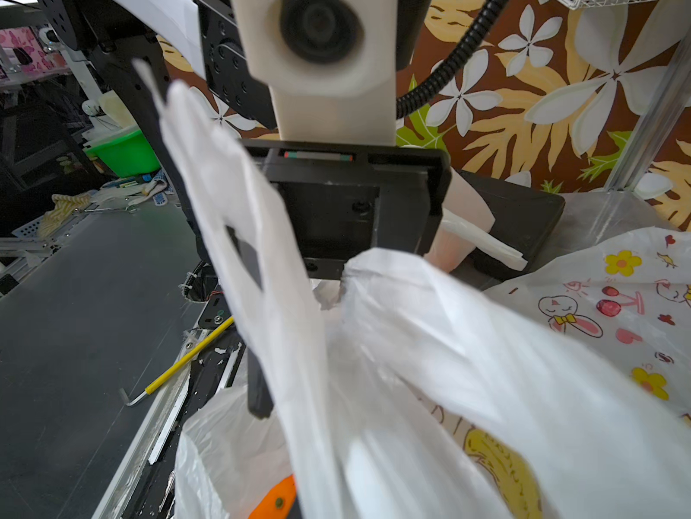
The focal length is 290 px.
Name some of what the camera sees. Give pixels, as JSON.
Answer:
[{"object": "white handle strip", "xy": [264, 292]}]

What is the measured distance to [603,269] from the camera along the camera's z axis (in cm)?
43.0

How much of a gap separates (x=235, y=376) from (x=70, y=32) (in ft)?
1.32

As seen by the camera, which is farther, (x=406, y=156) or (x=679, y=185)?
(x=679, y=185)

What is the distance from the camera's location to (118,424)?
355 mm

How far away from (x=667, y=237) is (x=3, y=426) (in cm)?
94.7

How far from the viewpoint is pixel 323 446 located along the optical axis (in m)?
0.07

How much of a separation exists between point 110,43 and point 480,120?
61.3 cm

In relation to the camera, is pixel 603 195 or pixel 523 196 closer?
pixel 523 196

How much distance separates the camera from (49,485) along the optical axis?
315 mm

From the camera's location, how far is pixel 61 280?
0.56 metres

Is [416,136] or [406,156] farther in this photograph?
[416,136]

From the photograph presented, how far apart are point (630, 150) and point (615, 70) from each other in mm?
166

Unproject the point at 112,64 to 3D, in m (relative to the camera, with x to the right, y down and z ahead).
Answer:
(-0.253, -0.197, 0.306)

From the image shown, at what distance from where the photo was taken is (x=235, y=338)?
1.412 ft

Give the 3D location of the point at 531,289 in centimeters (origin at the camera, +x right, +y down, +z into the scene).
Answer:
(27.5, 4.1, 44.0)

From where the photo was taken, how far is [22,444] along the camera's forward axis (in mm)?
349

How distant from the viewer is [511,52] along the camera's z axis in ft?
1.75
